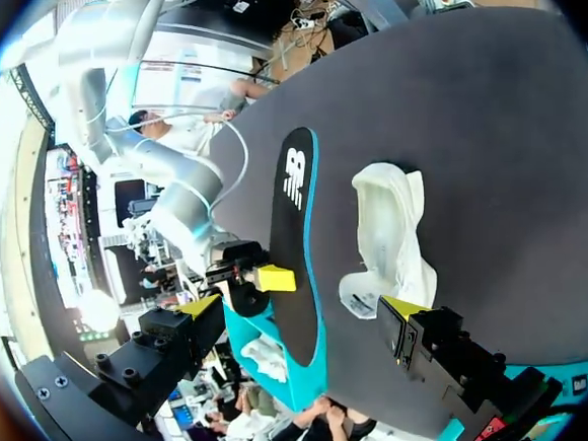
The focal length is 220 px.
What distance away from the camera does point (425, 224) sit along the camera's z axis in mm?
305

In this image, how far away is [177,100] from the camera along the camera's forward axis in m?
1.699

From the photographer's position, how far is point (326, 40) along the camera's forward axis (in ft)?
3.804

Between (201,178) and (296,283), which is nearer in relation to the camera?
(296,283)

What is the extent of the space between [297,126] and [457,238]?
428 mm

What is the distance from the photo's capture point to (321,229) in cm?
48.1

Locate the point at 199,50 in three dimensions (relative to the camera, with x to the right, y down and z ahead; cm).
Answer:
(-100.1, -174.8, 152.8)

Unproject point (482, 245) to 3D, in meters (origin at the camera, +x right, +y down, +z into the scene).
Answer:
(0.285, 0.040, 0.231)

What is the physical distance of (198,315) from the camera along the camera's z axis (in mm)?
79

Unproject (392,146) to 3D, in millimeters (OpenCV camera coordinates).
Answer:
(171, -129, 329)

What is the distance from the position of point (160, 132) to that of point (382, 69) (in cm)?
131.1

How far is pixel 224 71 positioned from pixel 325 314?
2.000 m

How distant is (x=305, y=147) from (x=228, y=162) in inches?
26.72

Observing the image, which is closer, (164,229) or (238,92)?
(164,229)

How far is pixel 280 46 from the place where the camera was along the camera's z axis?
4.973ft

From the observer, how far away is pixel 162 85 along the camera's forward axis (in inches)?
98.24

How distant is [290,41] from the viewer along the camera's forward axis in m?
1.415

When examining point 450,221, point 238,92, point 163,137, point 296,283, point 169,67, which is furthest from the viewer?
point 169,67

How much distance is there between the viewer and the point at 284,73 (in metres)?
1.555

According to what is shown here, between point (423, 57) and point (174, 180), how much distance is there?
0.520m

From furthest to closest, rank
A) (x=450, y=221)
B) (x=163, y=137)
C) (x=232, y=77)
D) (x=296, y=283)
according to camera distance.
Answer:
(x=232, y=77)
(x=163, y=137)
(x=450, y=221)
(x=296, y=283)

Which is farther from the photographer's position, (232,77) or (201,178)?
(232,77)

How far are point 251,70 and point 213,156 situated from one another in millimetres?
1311
